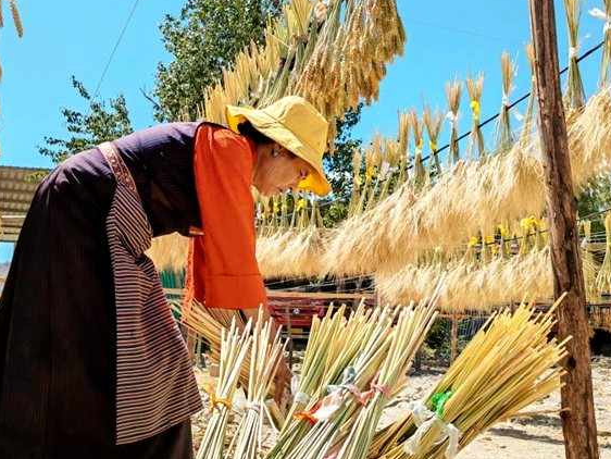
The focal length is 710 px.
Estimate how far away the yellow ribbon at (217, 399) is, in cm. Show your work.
Endpoints: (204, 384), (231, 409)
True span ≈ 7.0 cm
Span in pixels = sqrt((231 - 204)^2 + (409 - 384)^2) = 37 px
Distance from the camera = focal length * true span / span in pixels = 710 * 7.0 / 37 = 134.3 cm
